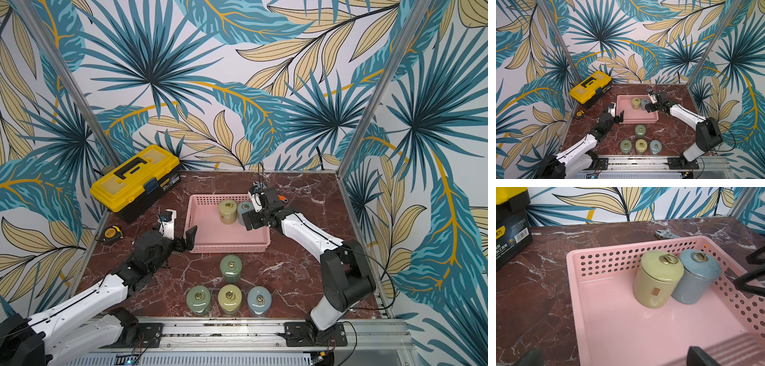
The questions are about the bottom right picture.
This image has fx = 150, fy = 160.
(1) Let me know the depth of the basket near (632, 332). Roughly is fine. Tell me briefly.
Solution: Roughly 28 centimetres from the viewpoint.
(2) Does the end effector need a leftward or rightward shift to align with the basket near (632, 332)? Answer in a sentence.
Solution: For the basket near (632, 332), it's right.
